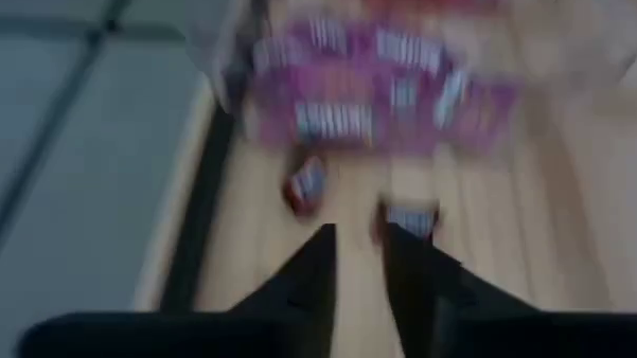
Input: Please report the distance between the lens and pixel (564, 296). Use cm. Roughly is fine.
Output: Roughly 22 centimeters from the viewpoint.
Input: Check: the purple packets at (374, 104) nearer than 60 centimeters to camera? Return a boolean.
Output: True
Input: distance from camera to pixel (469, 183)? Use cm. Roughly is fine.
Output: Roughly 25 centimeters.
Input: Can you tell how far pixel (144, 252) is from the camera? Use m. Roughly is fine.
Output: 0.97 meters or so.
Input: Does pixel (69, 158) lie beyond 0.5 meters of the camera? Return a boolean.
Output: True
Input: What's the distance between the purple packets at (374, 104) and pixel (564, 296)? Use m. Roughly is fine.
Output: Just about 0.18 meters.
